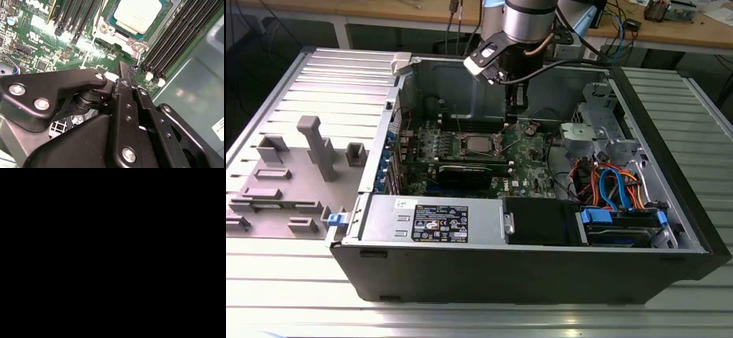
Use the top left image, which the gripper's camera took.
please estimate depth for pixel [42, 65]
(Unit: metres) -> approx. 0.228 m
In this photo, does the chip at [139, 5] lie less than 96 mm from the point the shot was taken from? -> no
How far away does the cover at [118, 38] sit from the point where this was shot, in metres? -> approx. 0.204 m
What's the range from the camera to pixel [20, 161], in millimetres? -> approx. 63 mm
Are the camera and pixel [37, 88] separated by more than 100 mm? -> no
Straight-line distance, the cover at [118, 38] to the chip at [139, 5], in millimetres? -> approx. 43 mm
